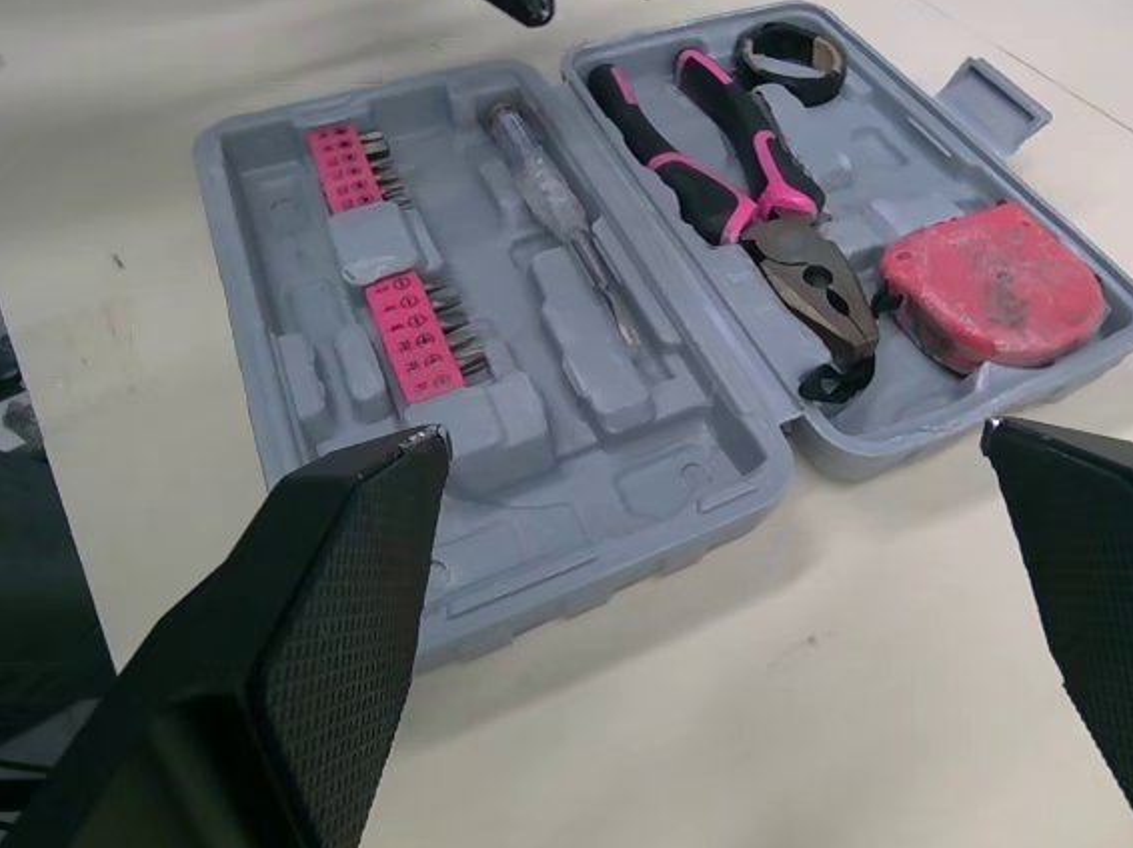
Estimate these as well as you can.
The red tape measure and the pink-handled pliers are six centimetres apart.
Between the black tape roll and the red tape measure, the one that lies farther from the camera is the black tape roll.
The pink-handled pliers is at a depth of twenty-four centimetres.
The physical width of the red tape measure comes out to six centimetres.
